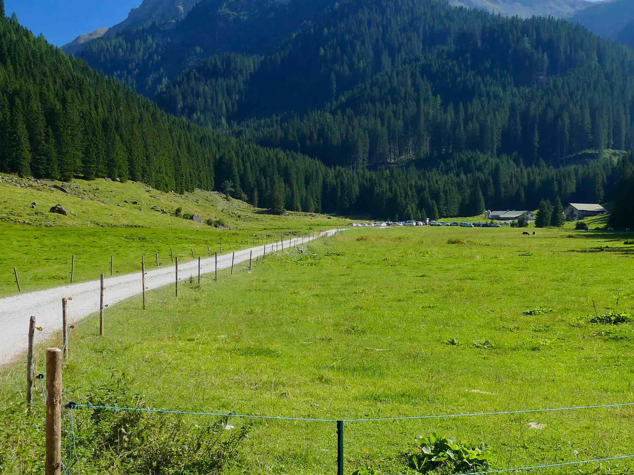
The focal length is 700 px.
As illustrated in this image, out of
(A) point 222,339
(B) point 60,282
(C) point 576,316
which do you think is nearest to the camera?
(A) point 222,339

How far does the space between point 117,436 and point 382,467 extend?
5229mm

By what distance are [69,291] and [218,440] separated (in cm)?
2812

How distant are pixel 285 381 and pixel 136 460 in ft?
27.1

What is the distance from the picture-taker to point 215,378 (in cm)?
1997

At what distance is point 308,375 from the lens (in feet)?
70.3

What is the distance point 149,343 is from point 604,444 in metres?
15.5

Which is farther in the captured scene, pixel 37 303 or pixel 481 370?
pixel 37 303

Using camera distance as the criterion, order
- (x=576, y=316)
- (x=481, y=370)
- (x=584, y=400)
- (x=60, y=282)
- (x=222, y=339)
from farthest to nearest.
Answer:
1. (x=60, y=282)
2. (x=576, y=316)
3. (x=222, y=339)
4. (x=481, y=370)
5. (x=584, y=400)

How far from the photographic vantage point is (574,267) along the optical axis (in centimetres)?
5677

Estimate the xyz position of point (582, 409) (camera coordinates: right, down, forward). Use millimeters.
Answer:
(5590, 3673, 14724)

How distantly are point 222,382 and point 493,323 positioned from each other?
15.7 meters

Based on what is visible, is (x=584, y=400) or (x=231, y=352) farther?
(x=231, y=352)

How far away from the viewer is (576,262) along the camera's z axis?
61.8 metres

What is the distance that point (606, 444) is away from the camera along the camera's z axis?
15.1 metres

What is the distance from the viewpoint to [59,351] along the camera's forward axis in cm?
826

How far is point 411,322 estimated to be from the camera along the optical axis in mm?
31721

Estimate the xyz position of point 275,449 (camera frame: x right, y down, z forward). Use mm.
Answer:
(-884, 4465, 14293)

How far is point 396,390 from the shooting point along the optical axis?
1973 centimetres

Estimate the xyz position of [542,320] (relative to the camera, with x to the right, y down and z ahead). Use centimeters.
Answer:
(1019, 386, 3190)

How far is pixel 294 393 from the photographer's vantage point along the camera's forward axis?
19.0m

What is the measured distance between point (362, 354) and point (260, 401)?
7.47 metres
